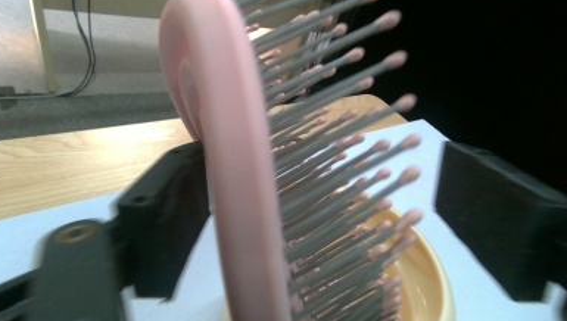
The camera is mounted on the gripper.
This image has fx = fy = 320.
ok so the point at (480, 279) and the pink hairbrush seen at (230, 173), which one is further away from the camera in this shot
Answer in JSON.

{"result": "point at (480, 279)"}

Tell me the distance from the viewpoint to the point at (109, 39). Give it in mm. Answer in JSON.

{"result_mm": 1723}

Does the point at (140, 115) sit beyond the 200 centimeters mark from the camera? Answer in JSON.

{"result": false}

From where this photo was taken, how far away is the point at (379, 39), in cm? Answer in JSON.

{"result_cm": 122.9}

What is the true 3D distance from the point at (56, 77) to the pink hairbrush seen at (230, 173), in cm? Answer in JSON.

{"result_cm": 166.4}

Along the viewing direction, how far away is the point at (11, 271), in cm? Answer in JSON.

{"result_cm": 19.2}

